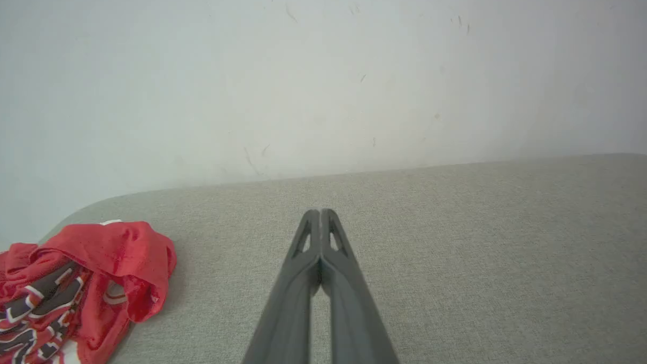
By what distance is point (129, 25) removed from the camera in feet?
1.349

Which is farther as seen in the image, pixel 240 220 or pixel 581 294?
pixel 240 220

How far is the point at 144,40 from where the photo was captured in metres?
0.424

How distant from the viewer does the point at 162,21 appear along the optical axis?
411 millimetres

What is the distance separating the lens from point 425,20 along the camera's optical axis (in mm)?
425

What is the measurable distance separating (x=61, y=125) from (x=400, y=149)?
674mm

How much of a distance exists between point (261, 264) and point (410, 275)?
0.147 meters

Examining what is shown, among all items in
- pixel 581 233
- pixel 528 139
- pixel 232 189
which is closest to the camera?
pixel 581 233

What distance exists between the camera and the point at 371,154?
567 millimetres

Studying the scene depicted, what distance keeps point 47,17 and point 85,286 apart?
455mm

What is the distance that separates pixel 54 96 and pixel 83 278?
17.29 inches

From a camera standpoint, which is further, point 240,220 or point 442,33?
point 442,33

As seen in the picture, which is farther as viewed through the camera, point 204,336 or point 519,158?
point 519,158

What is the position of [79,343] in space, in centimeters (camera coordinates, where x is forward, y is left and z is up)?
(20.3, 19.3, -12.8)

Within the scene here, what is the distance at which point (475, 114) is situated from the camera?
0.526 m

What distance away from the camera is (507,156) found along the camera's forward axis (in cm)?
58.5

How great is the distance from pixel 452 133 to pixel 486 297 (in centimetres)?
40.4

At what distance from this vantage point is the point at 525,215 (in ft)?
1.013

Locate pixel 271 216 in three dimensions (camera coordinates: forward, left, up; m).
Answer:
(0.344, 0.068, -0.045)

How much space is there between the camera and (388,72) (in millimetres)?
472

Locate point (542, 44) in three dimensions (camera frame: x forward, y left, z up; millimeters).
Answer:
(452, -398, 251)

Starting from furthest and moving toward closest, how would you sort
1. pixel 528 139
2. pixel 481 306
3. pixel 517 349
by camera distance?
1. pixel 528 139
2. pixel 481 306
3. pixel 517 349

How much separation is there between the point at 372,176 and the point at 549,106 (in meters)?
0.427
